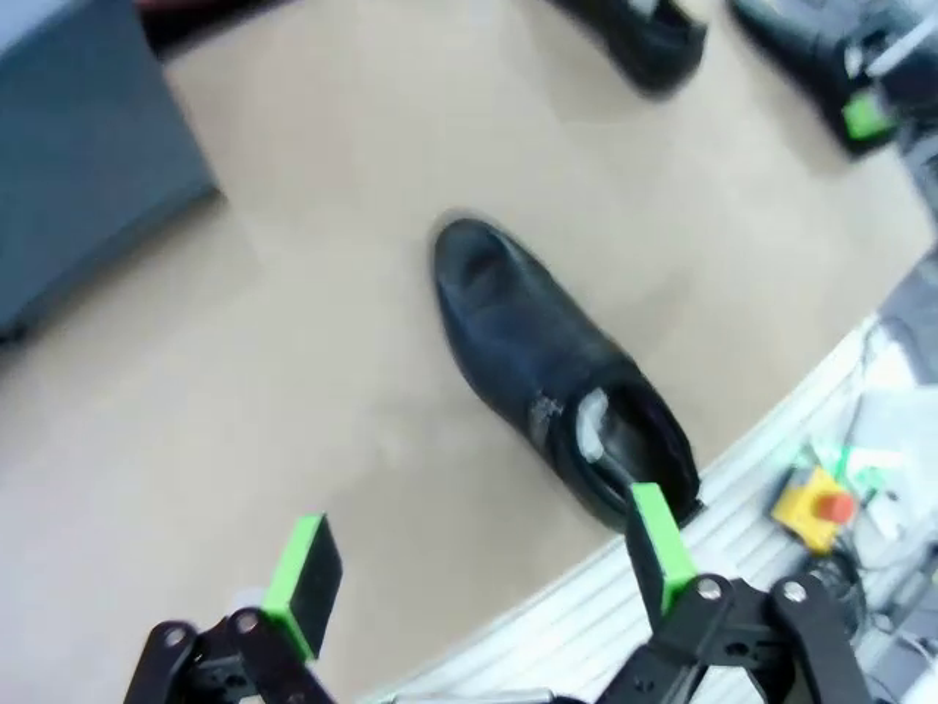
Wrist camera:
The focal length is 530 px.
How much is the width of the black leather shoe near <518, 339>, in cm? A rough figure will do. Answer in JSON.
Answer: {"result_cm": 8}
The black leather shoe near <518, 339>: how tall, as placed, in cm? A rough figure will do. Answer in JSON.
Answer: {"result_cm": 9}
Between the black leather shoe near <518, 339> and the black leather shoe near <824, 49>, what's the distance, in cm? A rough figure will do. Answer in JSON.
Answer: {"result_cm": 49}
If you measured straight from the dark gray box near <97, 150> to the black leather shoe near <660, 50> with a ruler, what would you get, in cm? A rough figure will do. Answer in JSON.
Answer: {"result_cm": 47}
